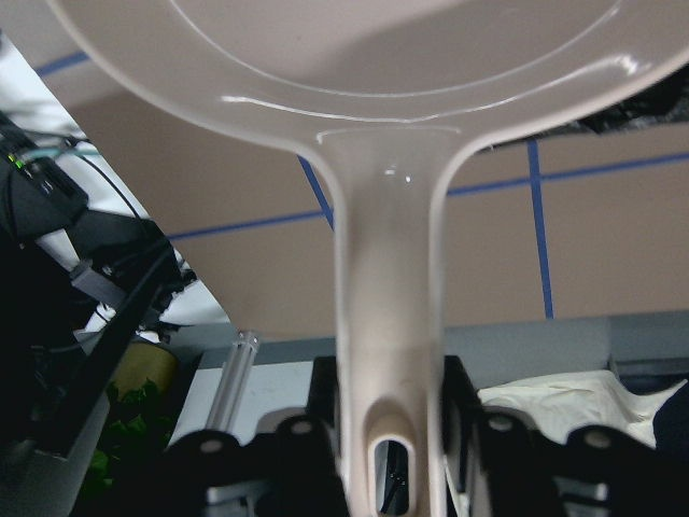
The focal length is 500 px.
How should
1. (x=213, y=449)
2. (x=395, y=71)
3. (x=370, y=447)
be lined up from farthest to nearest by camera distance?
(x=395, y=71) > (x=370, y=447) > (x=213, y=449)

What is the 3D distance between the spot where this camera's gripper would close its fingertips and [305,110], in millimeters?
95

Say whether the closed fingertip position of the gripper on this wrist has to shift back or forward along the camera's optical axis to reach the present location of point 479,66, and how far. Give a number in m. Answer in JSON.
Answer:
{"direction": "forward", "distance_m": 0.021}

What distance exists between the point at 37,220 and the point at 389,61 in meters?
0.759

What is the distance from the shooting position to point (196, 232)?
68.4cm

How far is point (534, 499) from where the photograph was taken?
0.077m

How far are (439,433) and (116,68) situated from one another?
0.143 m

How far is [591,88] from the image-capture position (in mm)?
154

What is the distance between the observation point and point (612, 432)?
0.338ft

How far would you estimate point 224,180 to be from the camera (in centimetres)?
60.6

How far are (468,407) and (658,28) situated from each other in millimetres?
129

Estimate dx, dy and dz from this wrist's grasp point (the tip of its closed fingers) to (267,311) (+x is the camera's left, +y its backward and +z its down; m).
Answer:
(0.149, -0.647, 0.049)

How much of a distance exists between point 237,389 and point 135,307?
7.26 inches

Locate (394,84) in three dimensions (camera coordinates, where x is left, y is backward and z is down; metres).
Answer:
(-0.015, -0.183, -0.063)

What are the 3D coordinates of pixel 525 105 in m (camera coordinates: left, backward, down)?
(-0.056, -0.163, -0.049)

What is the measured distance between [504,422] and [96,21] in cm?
16.2

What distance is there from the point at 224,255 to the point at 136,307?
0.143 metres

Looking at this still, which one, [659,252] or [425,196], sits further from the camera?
[659,252]

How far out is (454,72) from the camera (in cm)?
18.2

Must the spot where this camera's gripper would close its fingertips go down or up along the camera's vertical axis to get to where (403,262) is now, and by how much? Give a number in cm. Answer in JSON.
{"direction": "up", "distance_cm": 3.7}

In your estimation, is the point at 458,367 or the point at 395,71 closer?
the point at 458,367

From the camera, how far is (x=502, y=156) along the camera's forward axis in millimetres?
535

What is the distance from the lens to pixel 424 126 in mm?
153

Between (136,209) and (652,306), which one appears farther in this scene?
(136,209)

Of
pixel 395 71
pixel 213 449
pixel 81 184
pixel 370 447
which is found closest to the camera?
pixel 213 449

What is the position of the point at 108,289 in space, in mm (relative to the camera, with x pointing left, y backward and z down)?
(381, -782, 50)

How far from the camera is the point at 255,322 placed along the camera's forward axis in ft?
2.734
